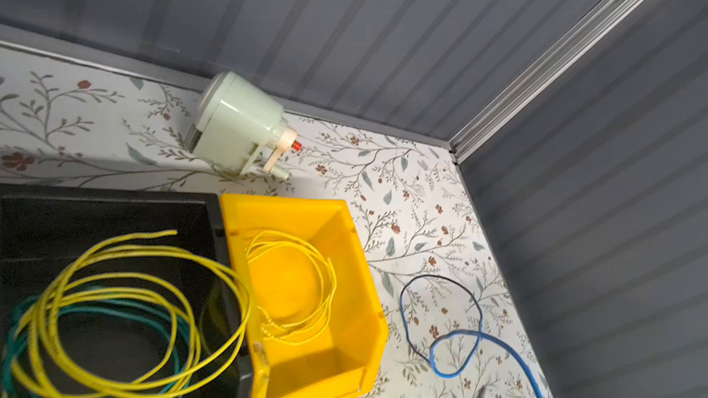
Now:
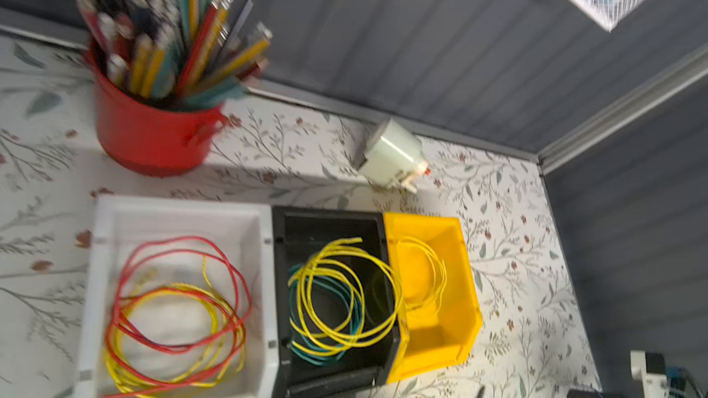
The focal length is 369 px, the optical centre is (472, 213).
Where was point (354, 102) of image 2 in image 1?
[189, 71]
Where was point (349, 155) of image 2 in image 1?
[178, 132]
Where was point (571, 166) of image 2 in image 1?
[486, 150]
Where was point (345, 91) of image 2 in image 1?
[172, 54]
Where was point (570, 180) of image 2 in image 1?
[486, 165]
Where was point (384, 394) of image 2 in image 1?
out of view
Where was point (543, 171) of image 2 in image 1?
[457, 158]
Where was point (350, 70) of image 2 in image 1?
[170, 19]
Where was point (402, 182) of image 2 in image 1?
[264, 165]
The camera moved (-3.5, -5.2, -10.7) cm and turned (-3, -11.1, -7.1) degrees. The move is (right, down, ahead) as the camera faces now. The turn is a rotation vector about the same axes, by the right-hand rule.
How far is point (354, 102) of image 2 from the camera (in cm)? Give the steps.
In image 1: (189, 71)
Lens distortion: small, but non-square pixels can throw off triangulation
Depth ≈ 59.9 cm
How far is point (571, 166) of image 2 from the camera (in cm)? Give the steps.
In image 1: (486, 150)
Lens distortion: small
Without the rotation = (486, 150) rotated by (3, 11.1, 7.1) degrees = (569, 135)
Parallax in y = 135 − 166 = -31 px
Pixels from centre = 135 − 213 = -78 px
Depth = (focal length × move down − pixels from centre × move ahead) ÷ parallax = (369 × (-5.2) − (-78) × (-10.7)) ÷ (-31) = (-1918.8 − 834.6) ÷ (-31) = -2753.4 ÷ (-31) = 88.8 cm
